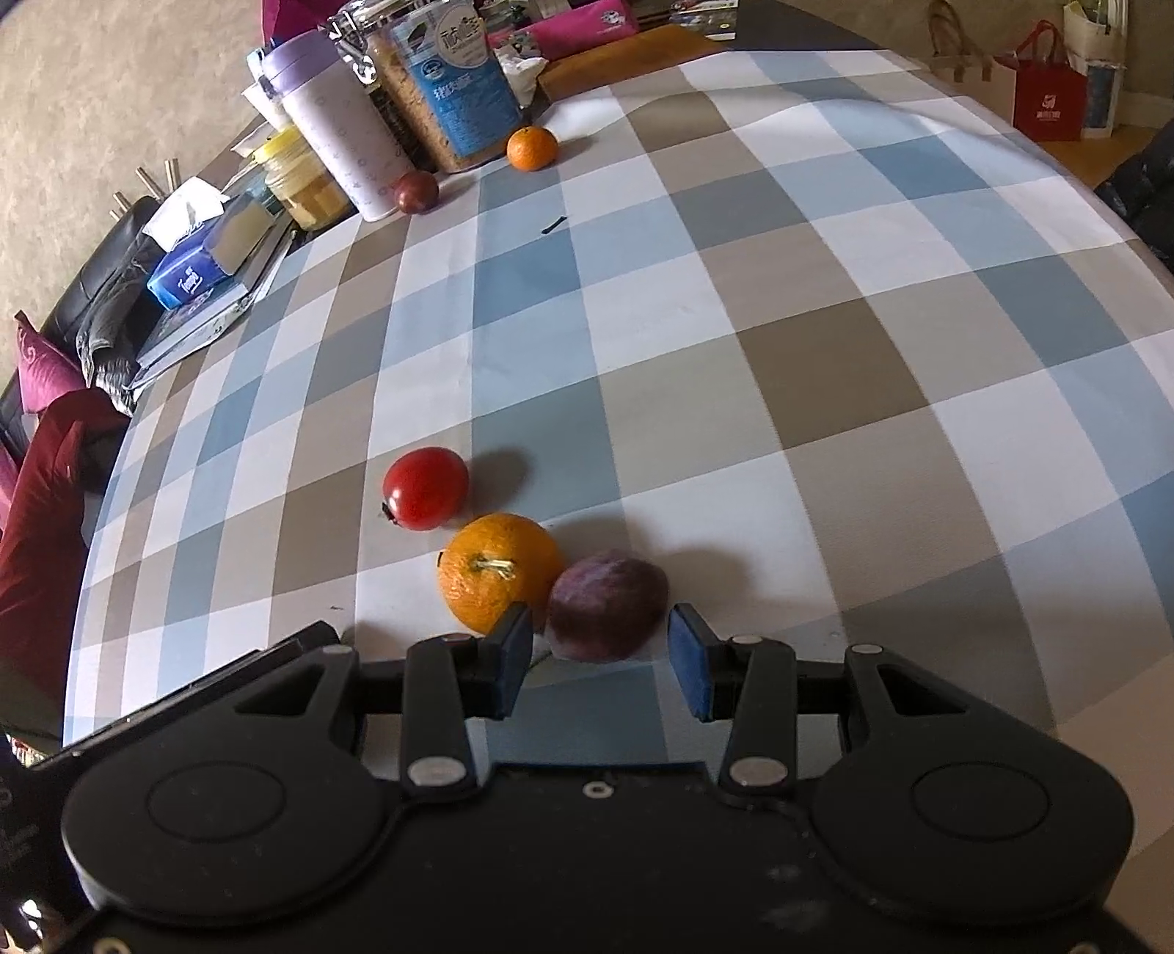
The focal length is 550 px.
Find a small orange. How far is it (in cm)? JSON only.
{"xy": [532, 147], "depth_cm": 34.1}
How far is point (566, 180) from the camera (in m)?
0.338
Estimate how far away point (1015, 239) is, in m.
0.202
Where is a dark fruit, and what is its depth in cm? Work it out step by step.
Location: (609, 601)
Opposite edges: (595, 661), (619, 550)
Size in pixels = sqrt((619 - 595)^2 + (661 - 550)^2) = 114 px
True size ≈ 3.5 cm
Distance from the camera = focal length * true size / size in pixels = 550 * 3.5 / 114 = 16.9 cm
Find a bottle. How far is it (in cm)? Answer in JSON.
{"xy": [328, 104], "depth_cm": 31.3}
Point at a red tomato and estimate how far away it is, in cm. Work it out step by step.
Location: (425, 485)
Opposite edges: (425, 448), (425, 530)
Size in pixels = 530 - 448 = 82 px
True size ≈ 3.3 cm
Distance from the camera = focal length * true size / size in pixels = 550 * 3.3 / 82 = 22.1 cm
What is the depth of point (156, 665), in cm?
25.4
